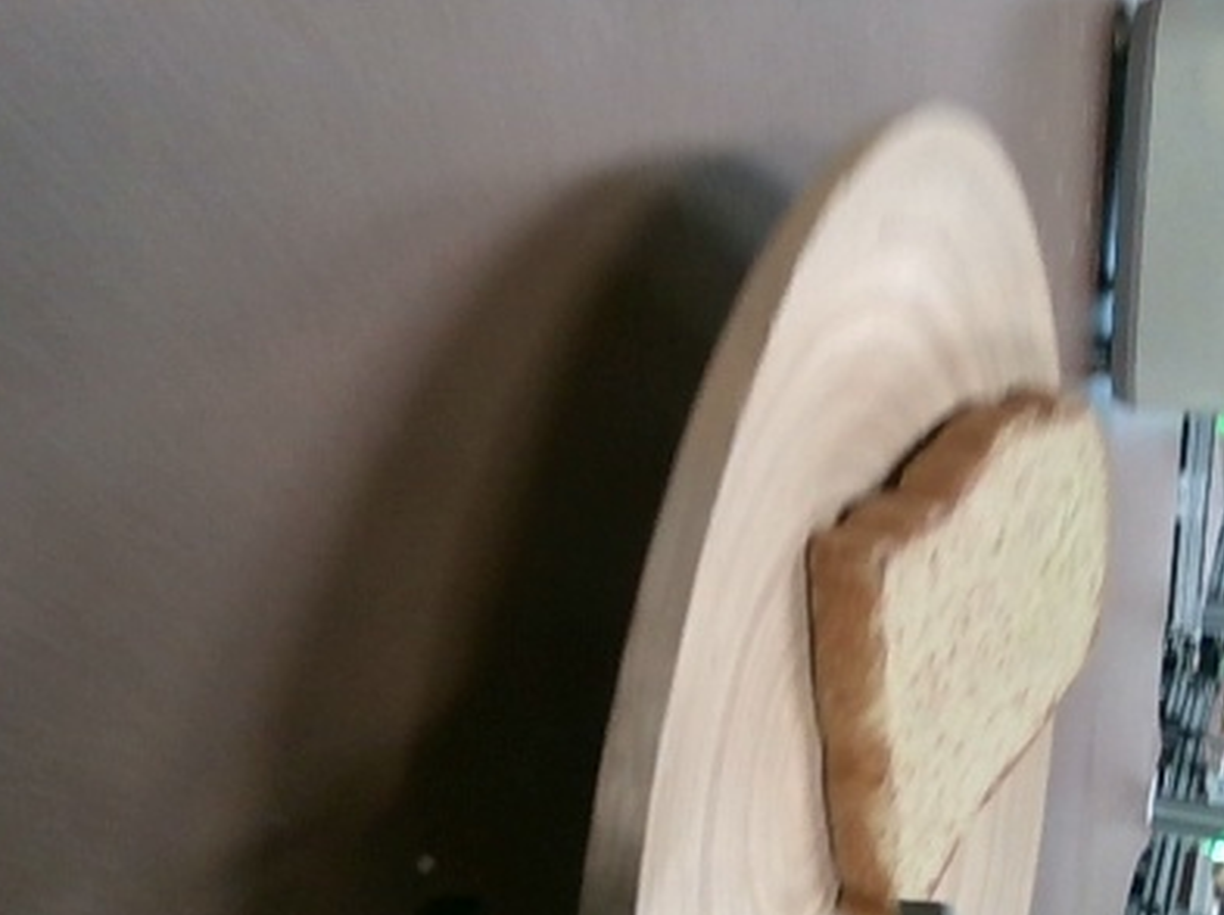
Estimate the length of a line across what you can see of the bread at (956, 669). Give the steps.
True span ≈ 12.2 cm
Edge pixels: (956, 412), (956, 851)
Span in the image = 851 − 412 = 439 px
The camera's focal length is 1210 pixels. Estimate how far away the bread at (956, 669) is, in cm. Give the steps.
Depth = focal length × true span ÷ span in the image = 1210 × 12.2 ÷ 439 = 33.6 cm
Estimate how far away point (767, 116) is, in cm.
26.6
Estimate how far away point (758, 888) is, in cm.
26.5
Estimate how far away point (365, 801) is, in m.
0.166
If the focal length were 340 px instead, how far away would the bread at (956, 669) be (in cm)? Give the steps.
Depth = focal length × true span ÷ span in the image = 340 × 12.2 ÷ 439 = 9.4 cm
